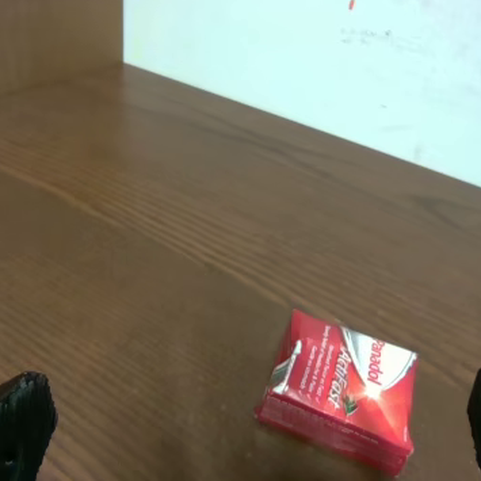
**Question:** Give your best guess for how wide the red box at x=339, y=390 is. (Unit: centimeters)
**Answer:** 7.9cm.

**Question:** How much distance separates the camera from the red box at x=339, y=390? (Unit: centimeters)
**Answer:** 24.9cm.

